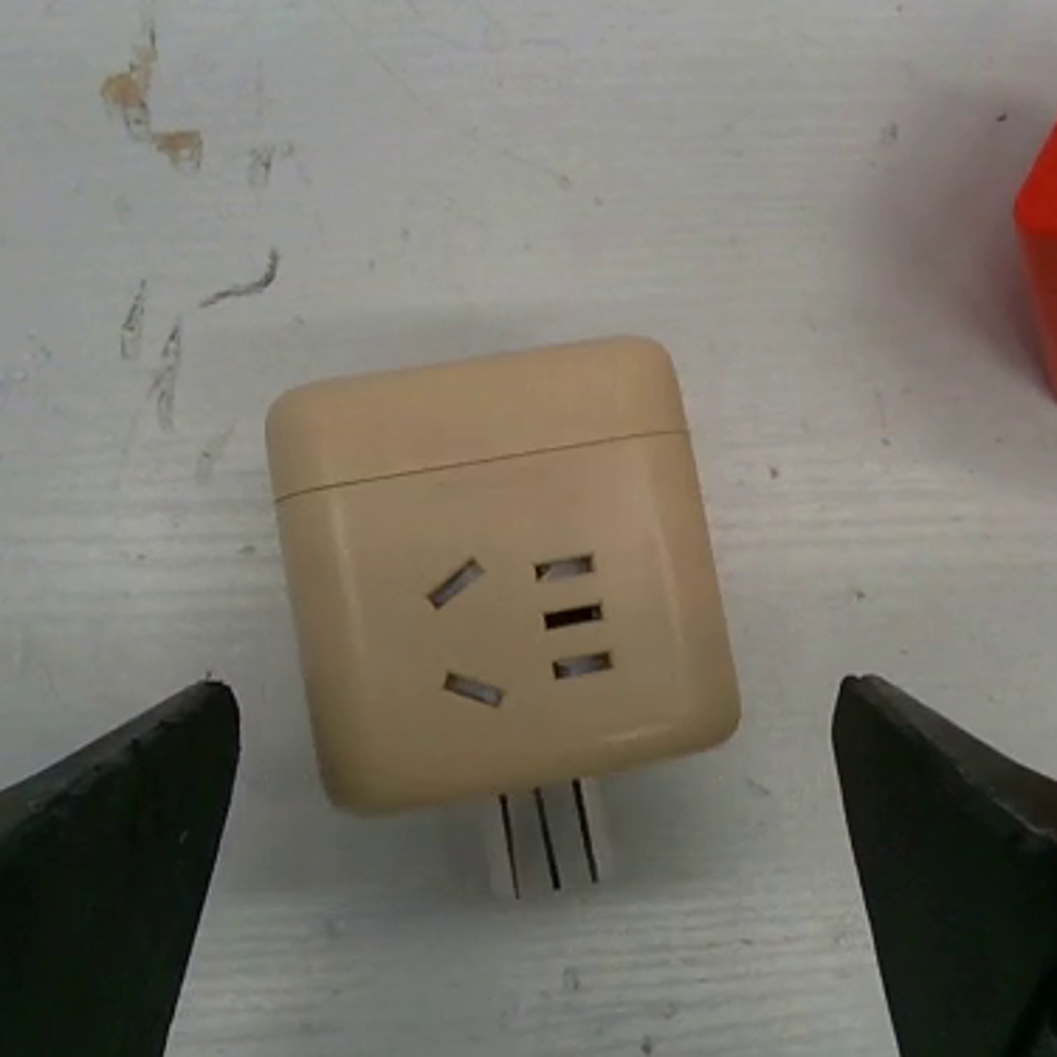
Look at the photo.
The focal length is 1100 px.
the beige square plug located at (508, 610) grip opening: 5.4 centimeters.
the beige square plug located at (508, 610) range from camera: 13.8 centimeters.
